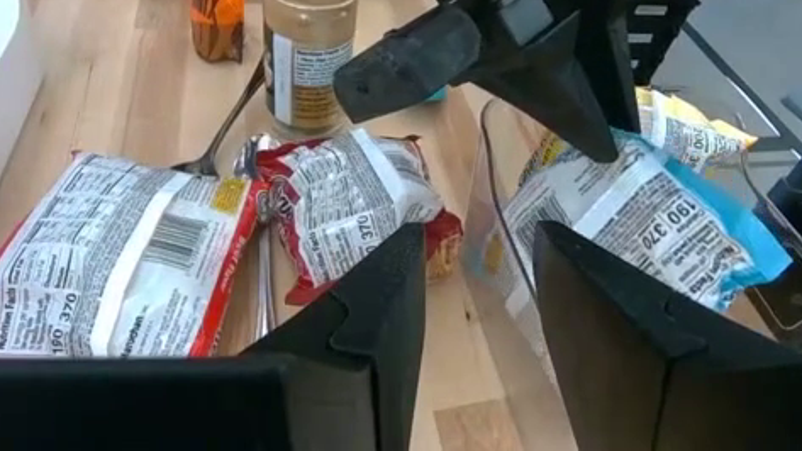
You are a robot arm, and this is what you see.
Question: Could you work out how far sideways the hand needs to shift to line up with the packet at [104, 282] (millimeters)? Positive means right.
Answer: -162

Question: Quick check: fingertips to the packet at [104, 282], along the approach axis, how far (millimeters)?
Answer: 116

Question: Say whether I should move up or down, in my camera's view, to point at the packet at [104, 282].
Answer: down

